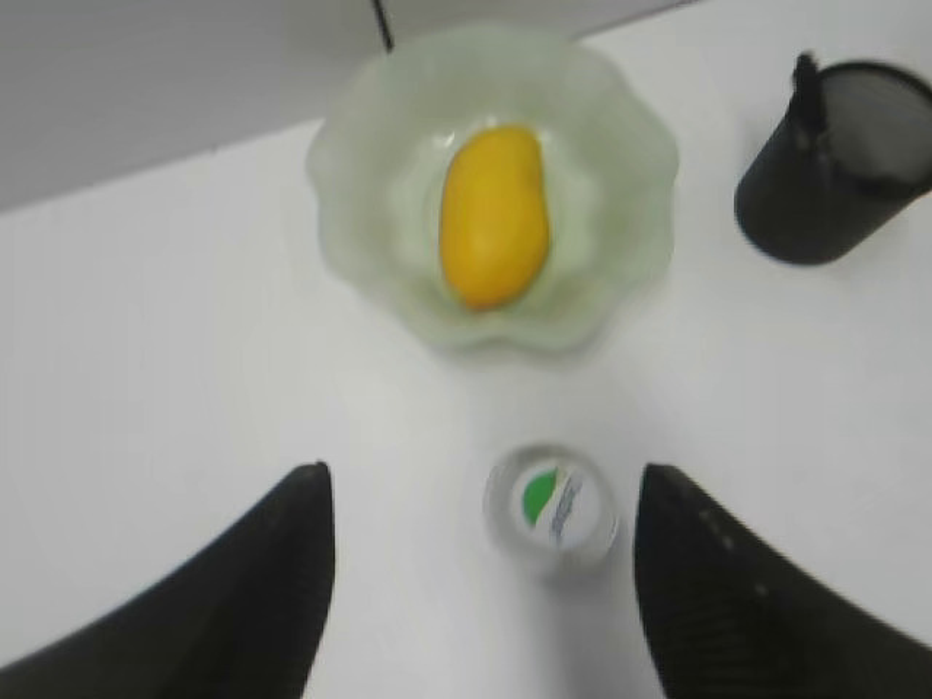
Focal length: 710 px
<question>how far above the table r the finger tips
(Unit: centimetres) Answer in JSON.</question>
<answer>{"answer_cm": 30.3}</answer>
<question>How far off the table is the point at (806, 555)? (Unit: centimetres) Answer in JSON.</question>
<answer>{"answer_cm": 0.0}</answer>
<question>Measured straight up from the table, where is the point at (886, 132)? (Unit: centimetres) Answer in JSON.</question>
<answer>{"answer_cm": 9.3}</answer>
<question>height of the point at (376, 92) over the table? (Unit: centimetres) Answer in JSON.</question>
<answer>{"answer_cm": 4.8}</answer>
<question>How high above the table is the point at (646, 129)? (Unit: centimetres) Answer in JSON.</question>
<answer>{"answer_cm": 5.4}</answer>
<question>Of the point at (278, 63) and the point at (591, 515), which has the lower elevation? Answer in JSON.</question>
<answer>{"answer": "point at (278, 63)"}</answer>
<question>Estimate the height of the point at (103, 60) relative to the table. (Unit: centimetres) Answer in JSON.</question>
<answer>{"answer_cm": 10.9}</answer>
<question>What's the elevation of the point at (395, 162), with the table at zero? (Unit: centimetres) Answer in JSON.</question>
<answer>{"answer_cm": 1.5}</answer>
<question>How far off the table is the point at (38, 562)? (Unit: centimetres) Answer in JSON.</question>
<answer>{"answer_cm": 0.0}</answer>
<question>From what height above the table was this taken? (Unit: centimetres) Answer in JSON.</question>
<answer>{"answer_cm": 42.8}</answer>
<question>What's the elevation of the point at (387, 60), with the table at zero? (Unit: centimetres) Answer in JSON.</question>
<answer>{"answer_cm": 5.2}</answer>
